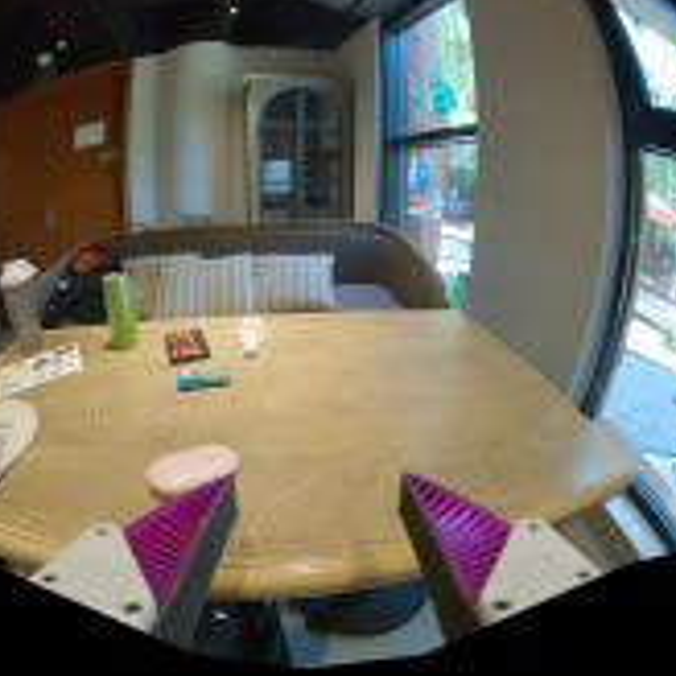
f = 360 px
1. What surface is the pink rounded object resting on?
A light wooden tabletop
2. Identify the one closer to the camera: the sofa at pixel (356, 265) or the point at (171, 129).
The sofa at pixel (356, 265)
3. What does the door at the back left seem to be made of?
The door looks like it is made of reddish-brown wood.
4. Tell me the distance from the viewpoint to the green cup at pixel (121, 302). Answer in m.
0.61 m
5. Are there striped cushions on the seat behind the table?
Yes, there are striped cushions resting on the seat.
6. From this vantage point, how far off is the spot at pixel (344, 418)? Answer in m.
0.49 m
